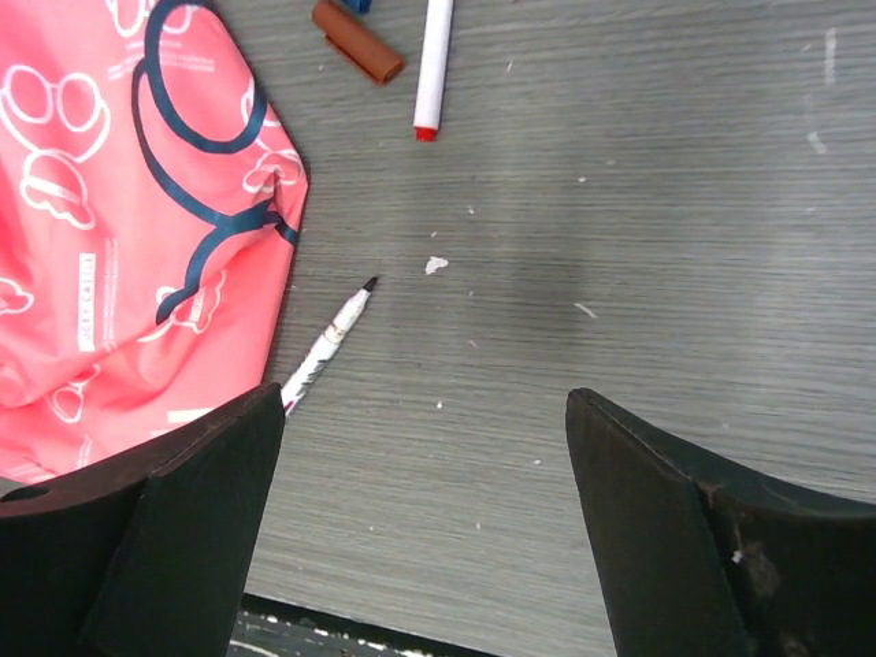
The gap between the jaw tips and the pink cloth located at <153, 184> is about six inches.
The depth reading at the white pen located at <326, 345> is ten inches.
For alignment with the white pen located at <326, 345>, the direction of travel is left.
